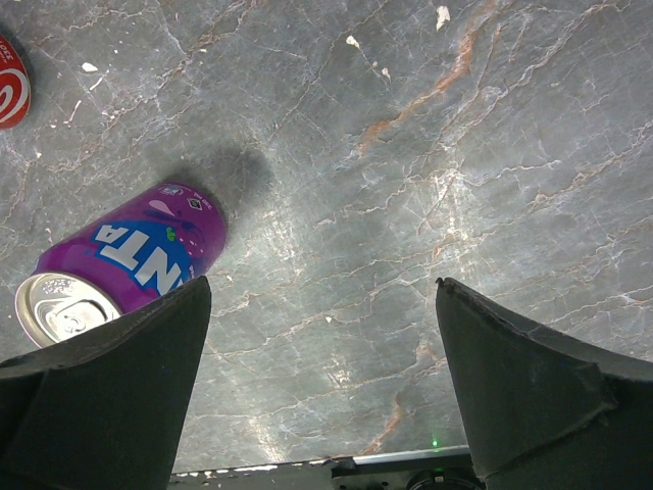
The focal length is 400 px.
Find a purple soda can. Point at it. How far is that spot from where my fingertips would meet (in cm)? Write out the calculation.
Where the fingertips would meet: pixel (321, 291), depth ≈ 14.9 cm
Purple soda can: pixel (161, 240), depth ≈ 20.4 cm
Ahead = object depth - fingertip depth = 20.4 - 14.9 = 5.5 cm
Right of the fingertips ≈ -8.3 cm
Down from the fingertips ≈ -2.0 cm
Total distance = √(ahead² + right² + down²) = √(5.5² + (-8.3)² + (-2.0)²) = 10.2 cm
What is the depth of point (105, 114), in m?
0.253
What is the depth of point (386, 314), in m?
0.291
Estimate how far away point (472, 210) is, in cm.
24.8
